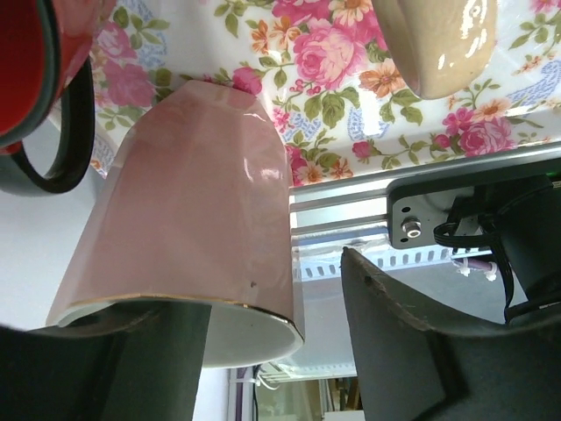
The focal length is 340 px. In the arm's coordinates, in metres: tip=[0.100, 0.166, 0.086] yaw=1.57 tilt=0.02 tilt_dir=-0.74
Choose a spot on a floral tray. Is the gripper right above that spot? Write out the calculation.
Floral tray: pixel (314, 59)
Spot straight below the gripper: (279, 253)
Gap right in the image ≈ 0.016 m
Gap up in the image ≈ 0.051 m
Image right, in the arm's axes = (cos(yaw), sin(yaw)) = (cos(1.57), sin(1.57)) = (0.001, 1.000)
Image up, in the arm's axes = (-sin(yaw), cos(yaw)) = (-1.000, 0.001)
Move = gap right × image right + gap up × image up = 0.016 × (0.001, 1.000) + 0.051 × (-1.000, 0.001) = (-0.051, 0.016) m
New position = tip + move = (0.100, 0.166) + (-0.051, 0.016) = (0.049, 0.182) m
Length of the move = √((-0.051)² + 0.016²) = 0.053 m
Lined up (within 0.02 m)? 0.053 ≥ 0.02, so no
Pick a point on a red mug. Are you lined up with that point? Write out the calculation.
Red mug: pixel (47, 34)
Spot straight below the gripper: (279, 253)
Gap right in the image ≈ -0.039 m
Gap up in the image ≈ 0.100 m
Image right, in the arm's axes = (cos(yaw), sin(yaw)) = (cos(1.57), sin(1.57)) = (0.001, 1.000)
Image up, in the arm's axes = (-sin(yaw), cos(yaw)) = (-1.000, 0.001)
Move = gap right × image right + gap up × image up = -0.039 × (0.001, 1.000) + 0.100 × (-1.000, 0.001) = (-0.100, -0.039) m
New position = tip + move = (0.100, 0.166) + (-0.100, -0.039) = (0.000, 0.127) m
Length of the move = √((-0.100)² + (-0.039)²) = 0.107 m
Lined up (within 0.02 m)? 0.107 ≥ 0.02, so no
